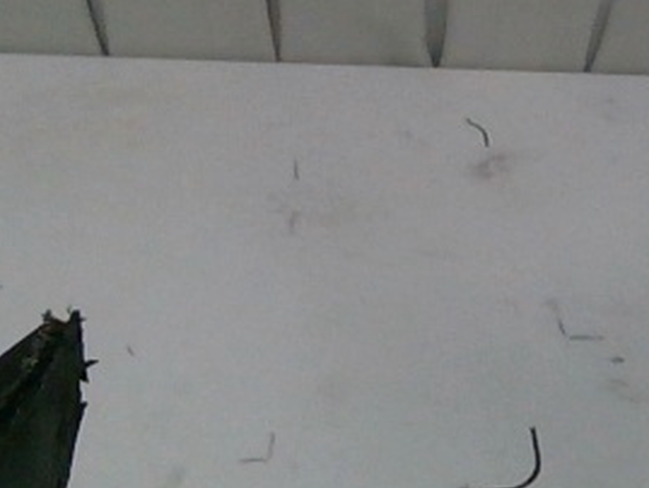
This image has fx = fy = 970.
The spot at pixel 614,291 is how far from the camera?

The depth is 50.2 centimetres.

The spot at pixel 527,254 is how far from the camera?

The depth is 52.5 centimetres.

The spot at pixel 592,448 is how far from the camera?

The depth is 42.2 centimetres.

The spot at pixel 570,250 is how far from the camera?

The depth is 52.9 centimetres.

The spot at pixel 213,390 is how far from the camera?

The depth is 44.8 centimetres.

